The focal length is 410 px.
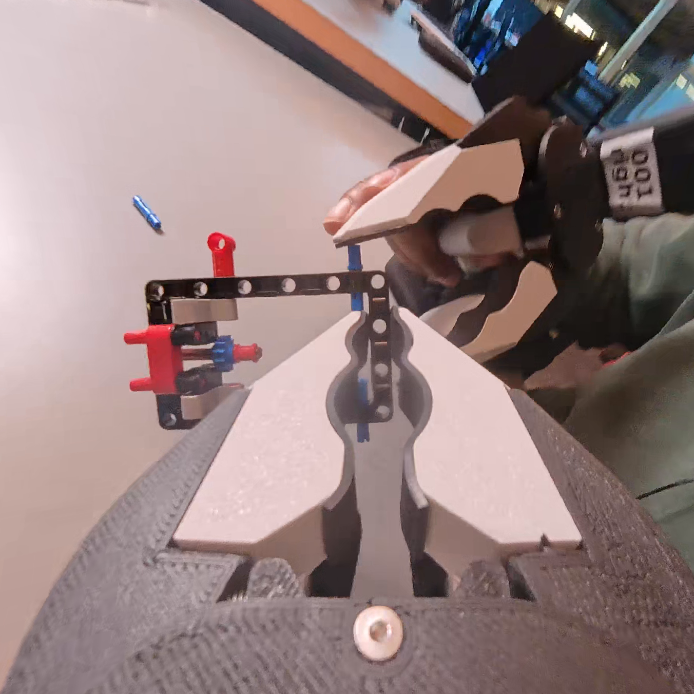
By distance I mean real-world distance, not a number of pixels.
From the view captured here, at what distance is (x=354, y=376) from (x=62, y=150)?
10.12 inches

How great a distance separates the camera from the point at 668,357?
0.793 ft

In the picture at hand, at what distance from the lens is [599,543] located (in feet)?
0.20

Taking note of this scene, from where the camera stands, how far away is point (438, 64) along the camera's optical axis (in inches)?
32.02

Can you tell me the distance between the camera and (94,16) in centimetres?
37.7

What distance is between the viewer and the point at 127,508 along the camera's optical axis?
0.07m

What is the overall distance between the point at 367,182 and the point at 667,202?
142 mm

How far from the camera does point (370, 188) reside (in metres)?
0.18

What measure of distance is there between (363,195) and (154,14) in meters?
0.43

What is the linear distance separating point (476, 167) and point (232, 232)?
6.88 inches

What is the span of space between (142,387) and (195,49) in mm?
439

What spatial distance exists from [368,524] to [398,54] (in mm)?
699

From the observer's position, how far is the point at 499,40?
14.608ft

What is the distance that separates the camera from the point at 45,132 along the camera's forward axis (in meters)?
0.26

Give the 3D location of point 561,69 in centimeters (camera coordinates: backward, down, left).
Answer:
(-91.0, -63.6, -49.7)

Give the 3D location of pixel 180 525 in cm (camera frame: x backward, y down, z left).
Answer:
(-6.9, 2.9, 2.6)

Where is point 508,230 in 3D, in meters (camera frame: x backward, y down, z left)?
(-0.209, -0.061, -0.085)

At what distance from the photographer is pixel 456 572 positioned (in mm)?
70
